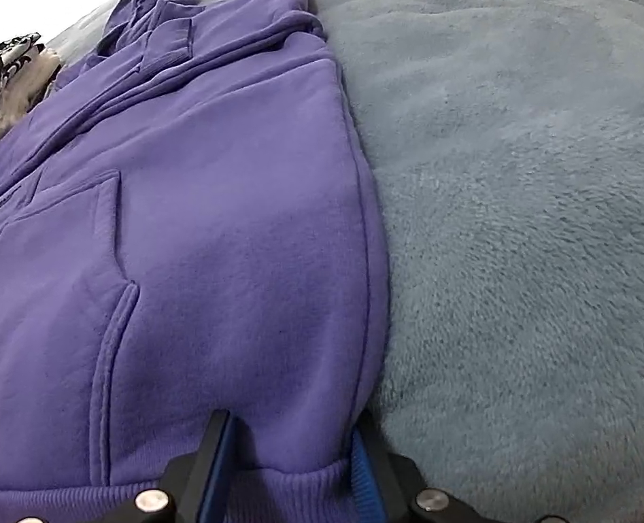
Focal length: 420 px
<question>How far into the scene is the spot at [530, 284], counting from the camera?
A: 15.6 centimeters
B: 9.6 centimeters
C: 25.2 centimeters</question>
<answer>B</answer>
<question>closer to camera: the spot at [521, 256] or the spot at [113, 292]?
A: the spot at [113, 292]
B: the spot at [521, 256]</question>
<answer>B</answer>
<question>Give the 3D distance separating the spot at [521, 256] and the spot at [427, 375].
A: 2.2 centimeters
B: 4.0 centimeters</question>
<answer>B</answer>
<question>quick check: the spot at [427, 375] or the spot at [63, 353] closer to cam?
A: the spot at [427, 375]
B: the spot at [63, 353]</question>
<answer>A</answer>
<question>How far is it from the spot at [63, 353] over to the spot at [368, 165]?
A: 20.2 centimeters
B: 12.8 centimeters</question>
<answer>B</answer>
<question>For this image, determine the depth of the spot at [11, 468].
A: 7.1 centimeters
B: 4.9 centimeters
C: 10.4 centimeters</question>
<answer>C</answer>
